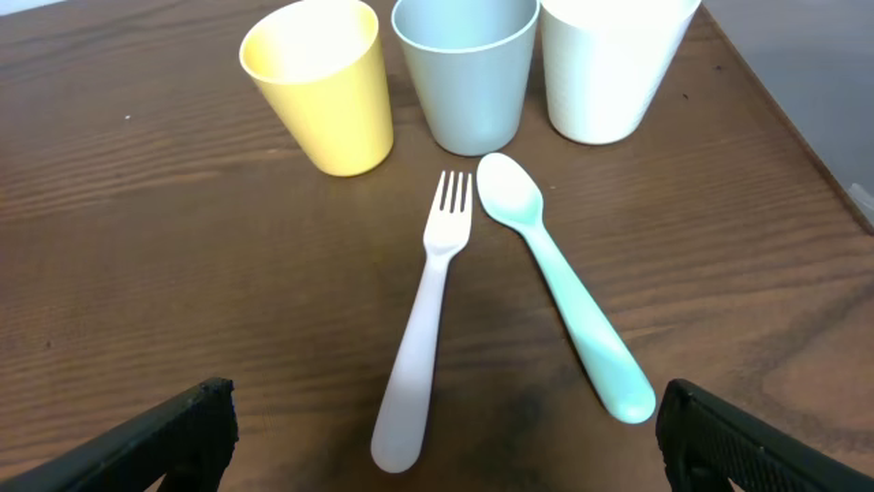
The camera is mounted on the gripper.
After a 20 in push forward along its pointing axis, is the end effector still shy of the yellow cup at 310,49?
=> no
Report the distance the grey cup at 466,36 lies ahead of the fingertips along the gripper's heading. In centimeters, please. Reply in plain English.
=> Along the tool axis, the grey cup at 466,36 sits beyond the tool tip by 23.3 cm.
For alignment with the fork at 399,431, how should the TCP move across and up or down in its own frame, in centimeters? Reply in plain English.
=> In the gripper's own frame, pointing the fingers straight at the fork at 399,431 calls for a shift of 1.8 cm left and 8.6 cm down.
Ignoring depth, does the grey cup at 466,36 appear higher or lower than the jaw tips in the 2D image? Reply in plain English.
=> In the 2D image, the grey cup at 466,36 appears higher than the jaw tips.
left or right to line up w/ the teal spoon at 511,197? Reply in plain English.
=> Horizontally, the teal spoon at 511,197 is offset from the gripper to the right.
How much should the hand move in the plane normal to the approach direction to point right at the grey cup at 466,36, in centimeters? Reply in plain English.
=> To center the grey cup at 466,36 on the tool axis, the gripper moves 1.6 cm right and 6.9 cm up.
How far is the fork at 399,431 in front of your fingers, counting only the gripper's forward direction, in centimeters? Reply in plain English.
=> The gripper's remaining advance to be level with the fork at 399,431 is 6.9 cm.
